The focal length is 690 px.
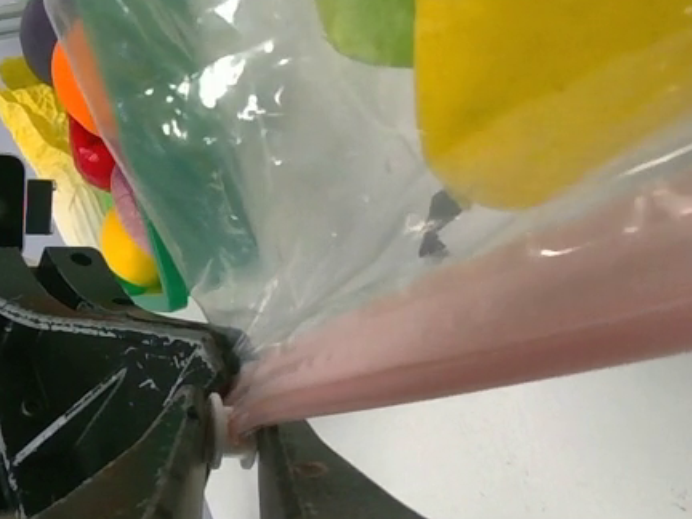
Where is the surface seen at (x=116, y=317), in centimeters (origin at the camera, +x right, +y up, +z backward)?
(-6.3, -1.5, -18.0)

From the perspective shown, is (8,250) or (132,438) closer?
(132,438)

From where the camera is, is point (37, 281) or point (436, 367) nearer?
point (436, 367)

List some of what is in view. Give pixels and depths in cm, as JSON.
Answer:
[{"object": "pink zip strip", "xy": [583, 303], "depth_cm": 9.2}]

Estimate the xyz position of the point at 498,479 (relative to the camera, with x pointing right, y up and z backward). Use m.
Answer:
(0.054, -0.080, -0.258)

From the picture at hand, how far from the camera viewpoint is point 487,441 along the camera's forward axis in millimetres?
258

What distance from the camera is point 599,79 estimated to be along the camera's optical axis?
0.105m

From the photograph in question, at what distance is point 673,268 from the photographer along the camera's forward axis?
3.45 inches

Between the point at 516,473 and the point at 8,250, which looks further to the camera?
the point at 516,473

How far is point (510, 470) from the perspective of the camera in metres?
0.250

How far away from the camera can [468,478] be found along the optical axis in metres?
0.274

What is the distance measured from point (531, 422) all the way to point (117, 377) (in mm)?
137

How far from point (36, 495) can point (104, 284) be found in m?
0.076

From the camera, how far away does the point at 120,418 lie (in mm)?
167

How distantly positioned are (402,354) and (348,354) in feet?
0.036

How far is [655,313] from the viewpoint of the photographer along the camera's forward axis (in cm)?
8.8

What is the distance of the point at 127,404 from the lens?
0.542 ft
